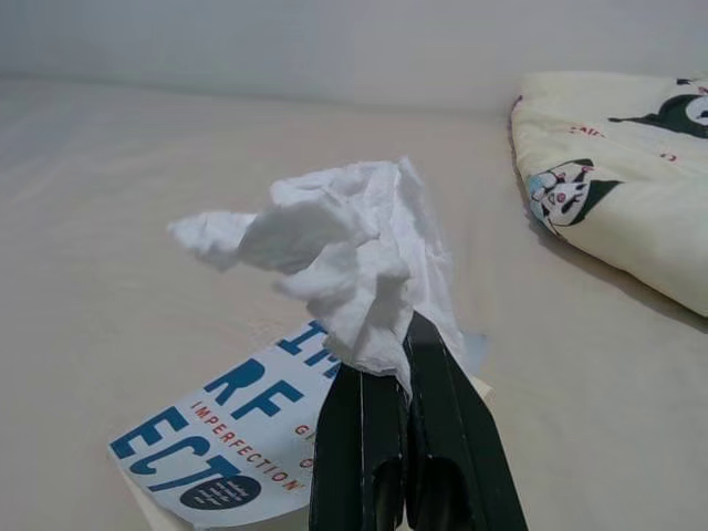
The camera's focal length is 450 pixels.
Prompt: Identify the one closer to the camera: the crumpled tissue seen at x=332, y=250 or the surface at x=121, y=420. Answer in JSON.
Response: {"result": "crumpled tissue seen at x=332, y=250"}

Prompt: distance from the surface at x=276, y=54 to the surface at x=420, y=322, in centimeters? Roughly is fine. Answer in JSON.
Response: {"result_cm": 90}

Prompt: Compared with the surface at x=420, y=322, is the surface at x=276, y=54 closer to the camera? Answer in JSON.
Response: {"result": false}

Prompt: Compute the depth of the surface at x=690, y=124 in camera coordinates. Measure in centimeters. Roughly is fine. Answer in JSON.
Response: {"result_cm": 66}

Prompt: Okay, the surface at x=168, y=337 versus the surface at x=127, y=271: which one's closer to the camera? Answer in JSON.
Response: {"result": "surface at x=168, y=337"}

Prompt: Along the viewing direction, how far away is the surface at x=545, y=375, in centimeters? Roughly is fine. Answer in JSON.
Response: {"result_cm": 32}

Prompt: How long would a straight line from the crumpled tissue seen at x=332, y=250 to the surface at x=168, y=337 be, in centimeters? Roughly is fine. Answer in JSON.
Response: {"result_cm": 32}

